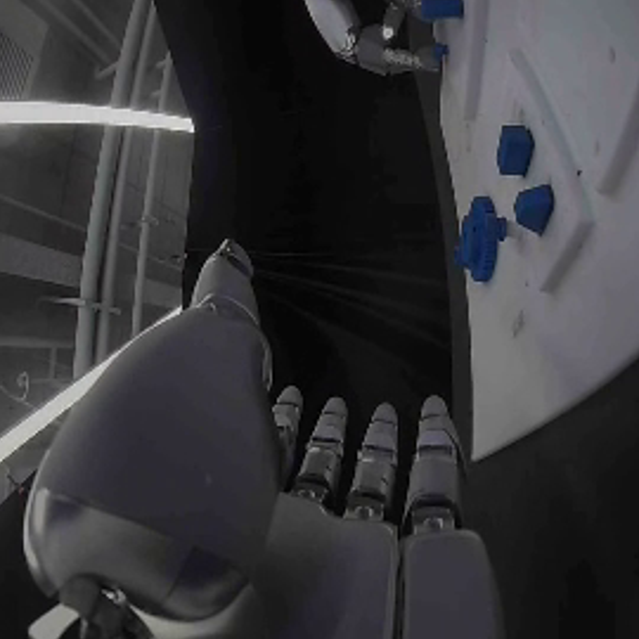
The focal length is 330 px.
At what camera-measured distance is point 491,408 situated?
0.23 m

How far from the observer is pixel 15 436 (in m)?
1.05

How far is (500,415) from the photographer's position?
0.21m

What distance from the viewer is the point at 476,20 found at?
0.19 m

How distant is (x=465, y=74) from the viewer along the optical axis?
0.23m

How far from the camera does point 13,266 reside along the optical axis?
63.73 inches

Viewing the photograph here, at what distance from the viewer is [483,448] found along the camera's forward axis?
0.798 ft

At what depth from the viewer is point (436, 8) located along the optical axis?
0.21 m

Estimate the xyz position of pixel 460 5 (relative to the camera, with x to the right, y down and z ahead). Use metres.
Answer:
(0.126, -0.189, 0.202)

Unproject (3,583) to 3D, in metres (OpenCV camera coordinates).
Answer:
(-0.719, 0.561, 0.428)

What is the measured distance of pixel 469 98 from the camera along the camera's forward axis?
23.9 cm
